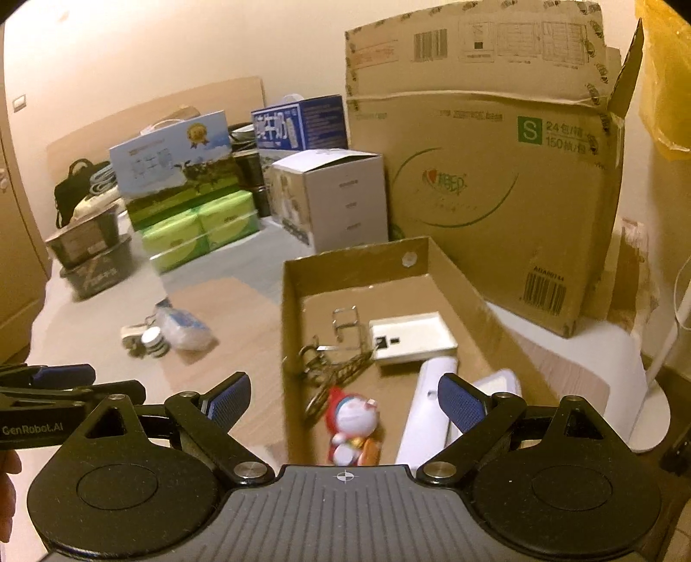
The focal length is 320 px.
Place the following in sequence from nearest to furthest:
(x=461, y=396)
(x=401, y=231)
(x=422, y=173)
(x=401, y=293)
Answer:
(x=461, y=396), (x=422, y=173), (x=401, y=293), (x=401, y=231)

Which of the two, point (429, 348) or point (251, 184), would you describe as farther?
point (251, 184)

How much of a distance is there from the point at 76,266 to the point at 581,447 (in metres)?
0.828

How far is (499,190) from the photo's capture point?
32.7 cm

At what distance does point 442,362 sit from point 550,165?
0.779 feet

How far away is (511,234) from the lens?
0.342 meters

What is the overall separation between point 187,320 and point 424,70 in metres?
0.450

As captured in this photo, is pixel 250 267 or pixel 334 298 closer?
pixel 334 298

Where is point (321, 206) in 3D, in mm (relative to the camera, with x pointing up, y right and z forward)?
(127, -33, 429)

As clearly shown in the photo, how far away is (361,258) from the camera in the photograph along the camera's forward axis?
0.453m

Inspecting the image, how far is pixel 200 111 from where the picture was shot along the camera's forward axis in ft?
4.771

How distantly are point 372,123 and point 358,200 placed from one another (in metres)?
0.125

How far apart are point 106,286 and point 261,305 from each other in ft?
1.466

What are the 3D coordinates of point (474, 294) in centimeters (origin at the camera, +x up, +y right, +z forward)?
(0.6, 14.3, 33.8)

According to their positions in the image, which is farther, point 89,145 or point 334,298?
point 89,145

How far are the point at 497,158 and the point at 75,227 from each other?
773 mm

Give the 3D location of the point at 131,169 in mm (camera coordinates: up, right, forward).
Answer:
(272, -447, 526)

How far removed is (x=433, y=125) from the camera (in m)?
0.353

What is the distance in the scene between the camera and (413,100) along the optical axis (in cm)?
35.7

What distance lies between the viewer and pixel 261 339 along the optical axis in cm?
41.2

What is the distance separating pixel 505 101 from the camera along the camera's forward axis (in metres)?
0.263

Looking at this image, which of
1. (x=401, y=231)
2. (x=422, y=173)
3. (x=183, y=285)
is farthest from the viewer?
(x=183, y=285)

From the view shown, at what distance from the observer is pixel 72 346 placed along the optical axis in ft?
1.423
